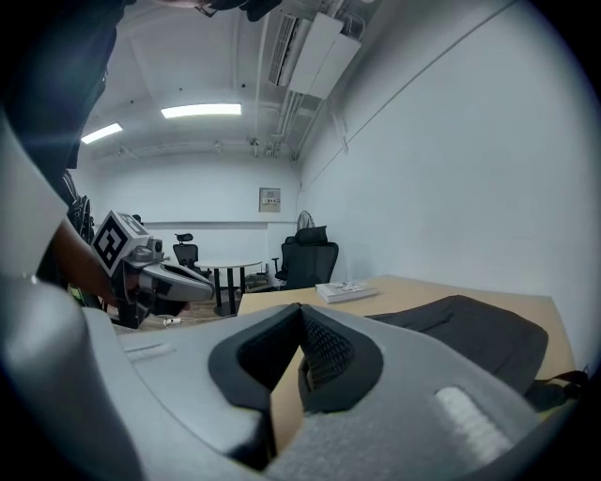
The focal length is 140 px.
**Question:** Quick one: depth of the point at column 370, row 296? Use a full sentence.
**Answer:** Relative to the camera, the point at column 370, row 296 sits at a depth of 0.6 metres.

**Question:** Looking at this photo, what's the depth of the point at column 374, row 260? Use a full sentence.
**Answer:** The range from the camera to the point at column 374, row 260 is 1.1 metres.

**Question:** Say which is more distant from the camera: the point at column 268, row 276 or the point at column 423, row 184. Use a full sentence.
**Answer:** Looking at the point at column 268, row 276 and the point at column 423, row 184, the one further back is the point at column 268, row 276.

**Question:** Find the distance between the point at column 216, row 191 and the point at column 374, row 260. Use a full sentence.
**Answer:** Between the point at column 216, row 191 and the point at column 374, row 260, the distance is 2.9 metres.

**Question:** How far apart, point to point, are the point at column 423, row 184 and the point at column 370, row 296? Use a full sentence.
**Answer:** As the crow flies, the point at column 423, row 184 to the point at column 370, row 296 is 0.7 metres.

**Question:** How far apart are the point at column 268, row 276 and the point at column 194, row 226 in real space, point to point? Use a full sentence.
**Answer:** A straight line from the point at column 268, row 276 to the point at column 194, row 226 would be 1.8 metres long.

